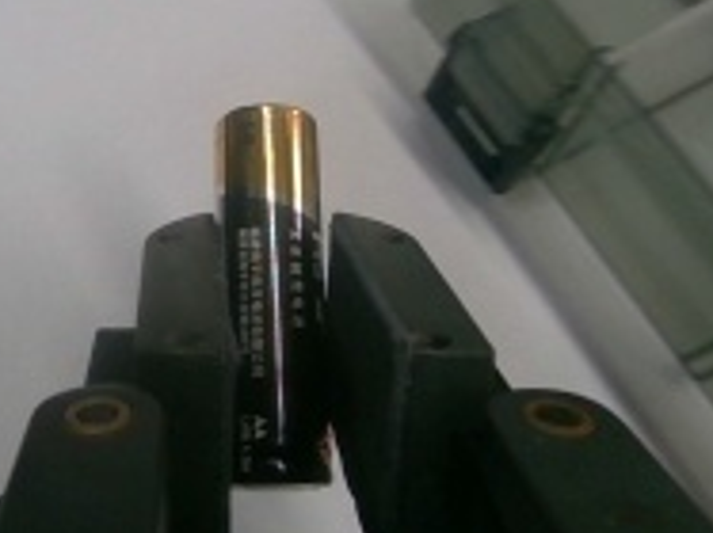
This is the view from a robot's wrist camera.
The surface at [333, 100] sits 182 millimeters from the camera.
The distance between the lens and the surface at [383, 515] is 80 millimeters.
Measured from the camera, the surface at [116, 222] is 167 millimeters away.
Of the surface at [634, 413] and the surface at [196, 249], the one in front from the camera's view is the surface at [196, 249].
